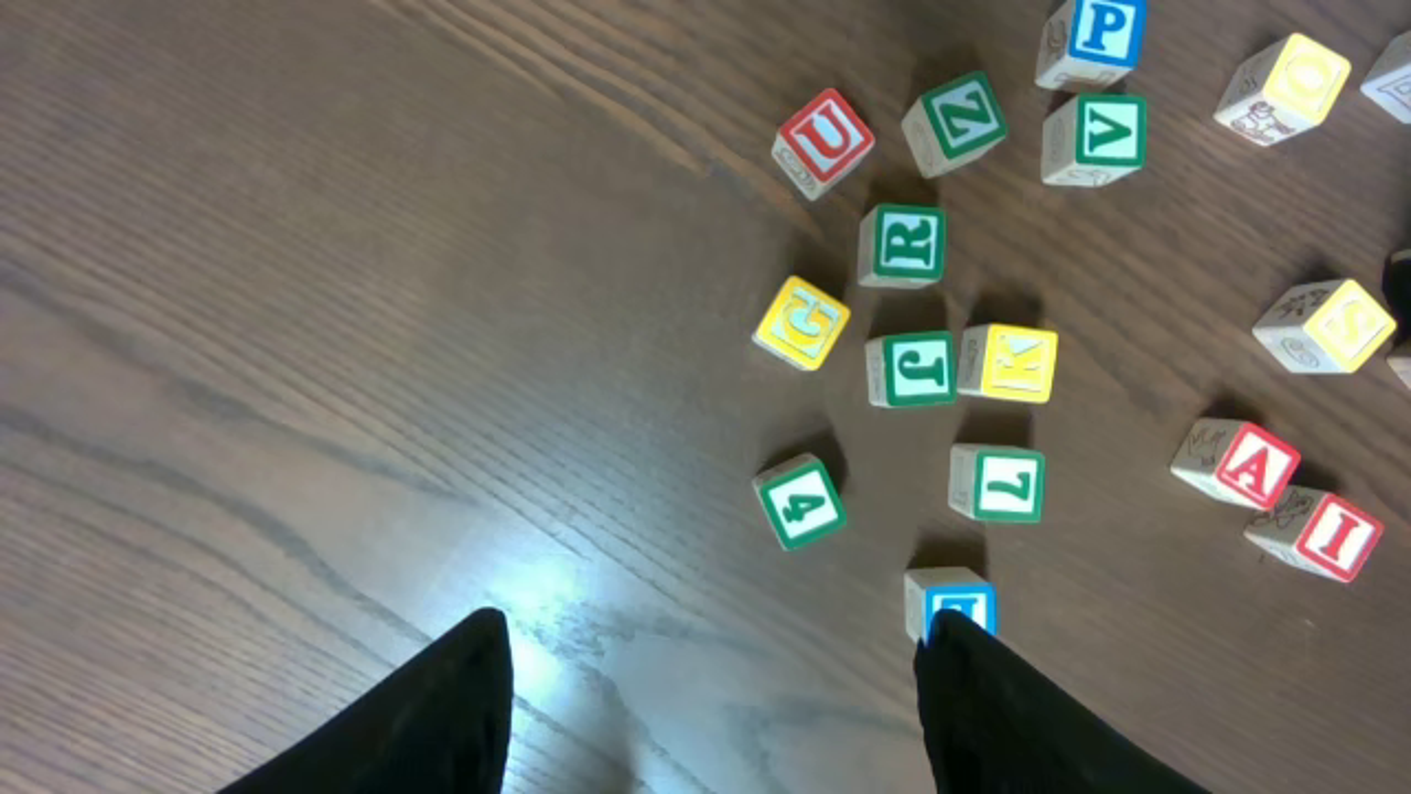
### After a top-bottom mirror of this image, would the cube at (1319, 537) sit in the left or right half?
right

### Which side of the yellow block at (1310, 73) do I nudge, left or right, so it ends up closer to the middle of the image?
right

